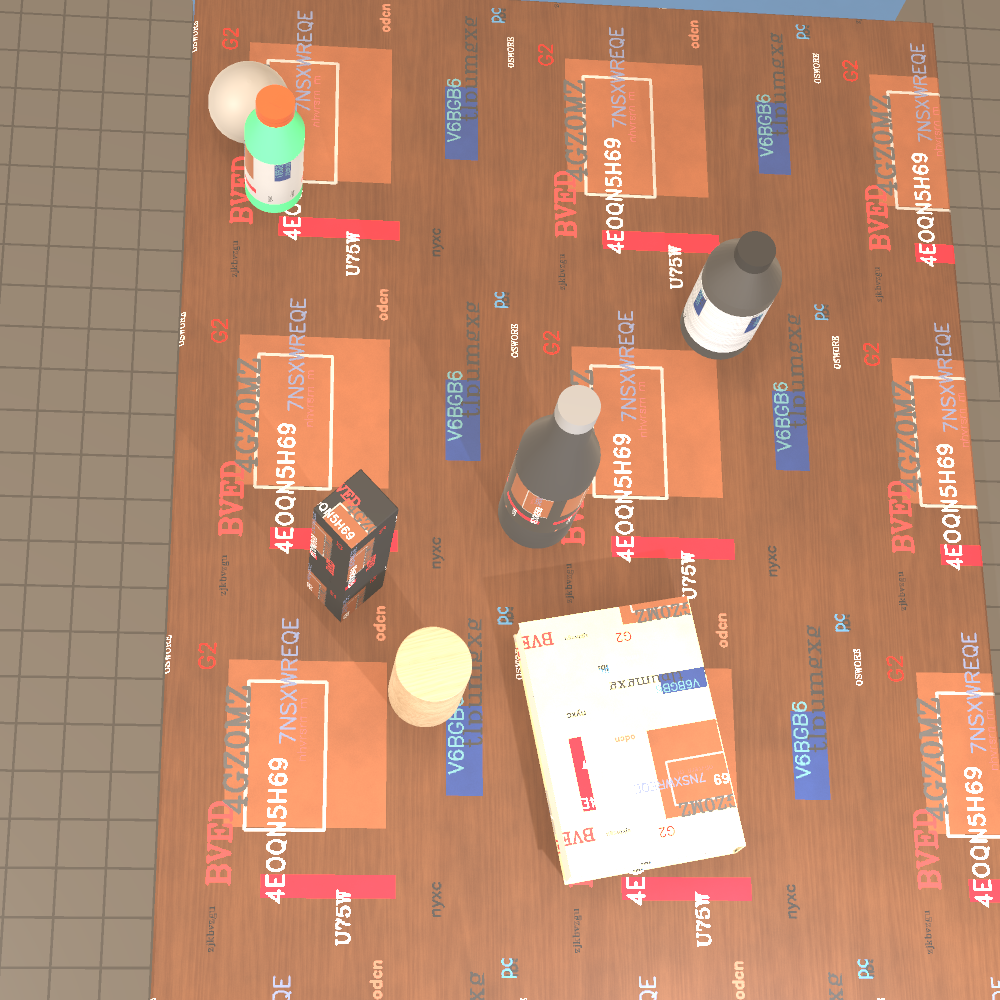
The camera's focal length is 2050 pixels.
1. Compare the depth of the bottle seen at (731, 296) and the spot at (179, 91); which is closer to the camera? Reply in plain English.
The bottle seen at (731, 296) sits closer.
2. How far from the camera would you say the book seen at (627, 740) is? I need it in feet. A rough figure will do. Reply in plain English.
Close to 5 ft.
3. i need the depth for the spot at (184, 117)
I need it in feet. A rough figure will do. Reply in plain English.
Around 8 ft.
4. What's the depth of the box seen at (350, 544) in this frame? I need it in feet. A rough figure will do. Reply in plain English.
5 ft or so.
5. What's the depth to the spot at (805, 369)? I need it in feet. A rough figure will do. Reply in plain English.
It's 6 ft away.
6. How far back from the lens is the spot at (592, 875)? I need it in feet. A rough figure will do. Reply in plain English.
5 ft from the camera.
